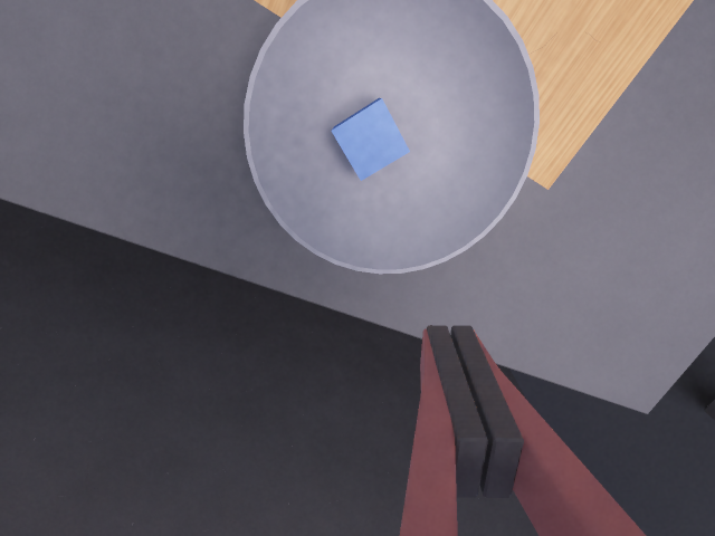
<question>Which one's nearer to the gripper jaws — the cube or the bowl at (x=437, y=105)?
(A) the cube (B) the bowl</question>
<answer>A</answer>
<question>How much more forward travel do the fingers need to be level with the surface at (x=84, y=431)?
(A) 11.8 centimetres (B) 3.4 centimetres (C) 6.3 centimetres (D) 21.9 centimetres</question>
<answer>A</answer>
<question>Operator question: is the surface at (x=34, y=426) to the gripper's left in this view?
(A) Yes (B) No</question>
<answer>A</answer>
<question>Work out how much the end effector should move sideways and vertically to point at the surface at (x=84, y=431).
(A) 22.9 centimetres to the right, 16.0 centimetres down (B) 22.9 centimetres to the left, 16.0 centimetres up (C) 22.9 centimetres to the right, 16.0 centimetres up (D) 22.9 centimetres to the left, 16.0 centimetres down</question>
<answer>D</answer>
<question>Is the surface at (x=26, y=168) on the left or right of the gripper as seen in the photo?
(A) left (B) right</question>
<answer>A</answer>
